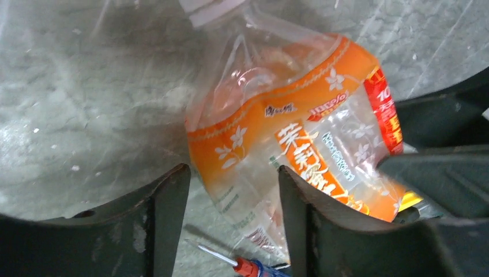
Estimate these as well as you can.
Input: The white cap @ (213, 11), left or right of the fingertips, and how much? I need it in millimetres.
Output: left: 11 mm
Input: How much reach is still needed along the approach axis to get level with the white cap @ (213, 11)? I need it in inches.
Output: about 2.3 in
